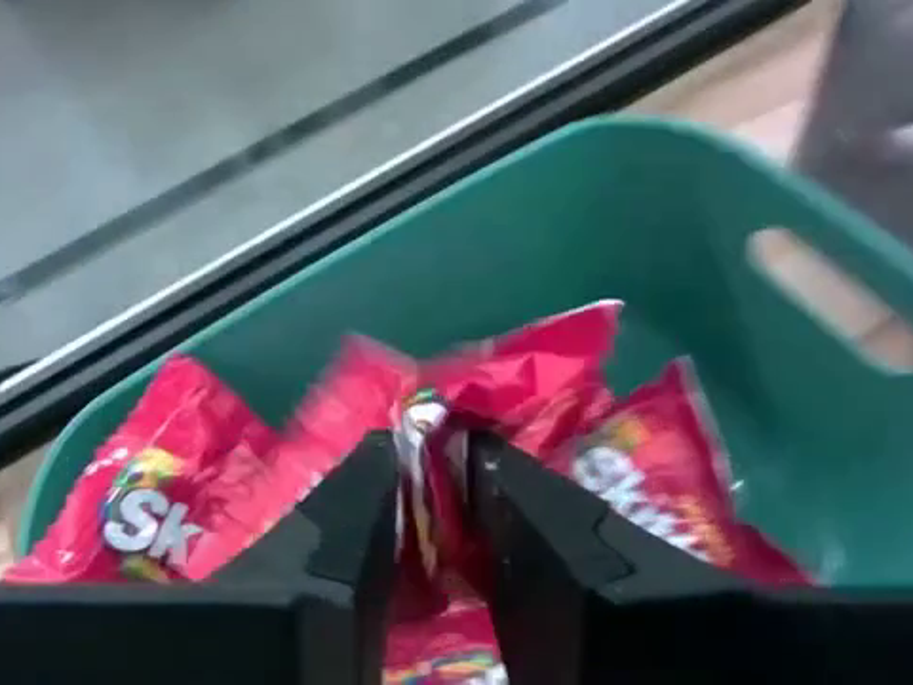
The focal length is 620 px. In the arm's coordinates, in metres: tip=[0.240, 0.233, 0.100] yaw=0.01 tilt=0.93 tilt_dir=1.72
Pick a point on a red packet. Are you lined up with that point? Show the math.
Red packet: at (417, 423)
Where the gripper would land if lowered straight down: (433, 455)
Gap right in the image ≈ -0.001 m
Gap up in the image ≈ 0.000 m
Image right, in the arm's axes = (cos(yaw), sin(yaw)) = (cos(0.01), sin(0.01)) = (1.000, 0.010)
Image up, in the arm's axes = (-sin(yaw), cos(yaw)) = (-0.010, 1.000)
Move = gap right × image right + gap up × image up = -0.001 × (1.000, 0.010) + 0.000 × (-0.010, 1.000) = (-0.001, 0.000) m
New position = tip + move = (0.240, 0.233) + (-0.001, 0.000) = (0.239, 0.233) m
Length of the move = √((-0.001)² + 0.000²) = 0.001 m
Lined up (within 0.02 m)? 0.001 < 0.02, so yes
